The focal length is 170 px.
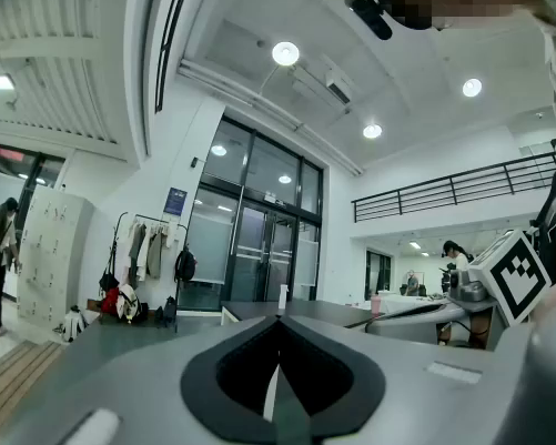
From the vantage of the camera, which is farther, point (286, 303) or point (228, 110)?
point (228, 110)

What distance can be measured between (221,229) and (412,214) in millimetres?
4845

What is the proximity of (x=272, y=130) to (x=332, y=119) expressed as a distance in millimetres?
1693

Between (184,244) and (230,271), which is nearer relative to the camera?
(184,244)

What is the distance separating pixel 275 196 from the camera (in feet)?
13.441

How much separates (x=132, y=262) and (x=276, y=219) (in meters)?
2.984

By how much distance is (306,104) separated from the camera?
3.845 metres

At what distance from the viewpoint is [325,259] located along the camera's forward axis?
440.1 centimetres

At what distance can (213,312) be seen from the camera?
9.119 ft

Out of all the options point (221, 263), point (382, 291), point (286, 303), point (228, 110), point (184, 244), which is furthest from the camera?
point (382, 291)

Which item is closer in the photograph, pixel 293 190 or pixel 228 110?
pixel 228 110

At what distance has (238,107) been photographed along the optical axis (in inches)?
137.11

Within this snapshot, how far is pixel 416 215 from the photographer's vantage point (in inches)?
149.08

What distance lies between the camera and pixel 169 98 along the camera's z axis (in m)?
2.595

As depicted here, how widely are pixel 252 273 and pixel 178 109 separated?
3.706m

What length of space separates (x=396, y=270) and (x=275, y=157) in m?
7.335

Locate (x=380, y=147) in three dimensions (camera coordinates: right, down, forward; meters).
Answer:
(3.231, -2.448, 4.675)

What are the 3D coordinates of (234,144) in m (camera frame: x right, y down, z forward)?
(-0.998, -1.817, 3.686)

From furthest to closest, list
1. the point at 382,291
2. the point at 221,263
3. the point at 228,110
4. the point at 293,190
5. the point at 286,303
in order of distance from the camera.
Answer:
the point at 382,291 → the point at 293,190 → the point at 228,110 → the point at 221,263 → the point at 286,303

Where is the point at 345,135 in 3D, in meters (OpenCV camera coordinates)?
(2.022, -2.630, 4.601)

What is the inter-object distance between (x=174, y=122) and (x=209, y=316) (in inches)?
145.21

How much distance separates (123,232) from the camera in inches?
70.10

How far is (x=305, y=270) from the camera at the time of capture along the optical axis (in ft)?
14.123
